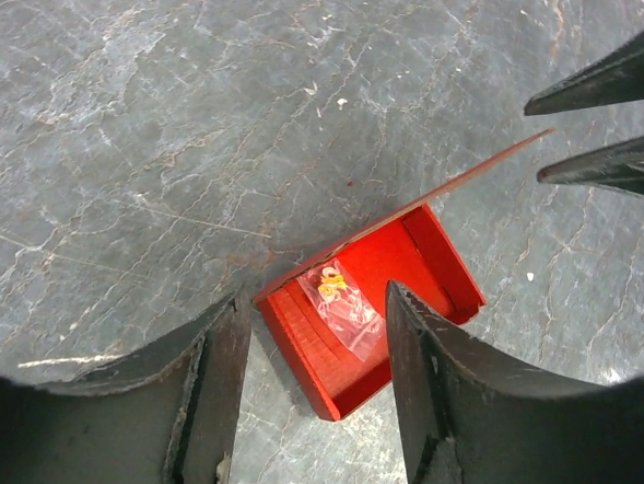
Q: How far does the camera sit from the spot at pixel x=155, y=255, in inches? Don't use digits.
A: nine inches
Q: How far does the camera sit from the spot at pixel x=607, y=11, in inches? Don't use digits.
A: twenty inches
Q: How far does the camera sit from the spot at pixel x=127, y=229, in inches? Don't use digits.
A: nine inches
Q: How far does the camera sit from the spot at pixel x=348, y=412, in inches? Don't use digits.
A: ten inches
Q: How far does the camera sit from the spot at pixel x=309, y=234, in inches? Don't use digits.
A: eleven inches
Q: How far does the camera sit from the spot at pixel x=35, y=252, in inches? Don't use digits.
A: nine inches
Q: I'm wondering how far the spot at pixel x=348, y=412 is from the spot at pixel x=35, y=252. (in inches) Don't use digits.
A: seven inches
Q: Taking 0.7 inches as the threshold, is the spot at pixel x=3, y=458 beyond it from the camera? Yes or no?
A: yes
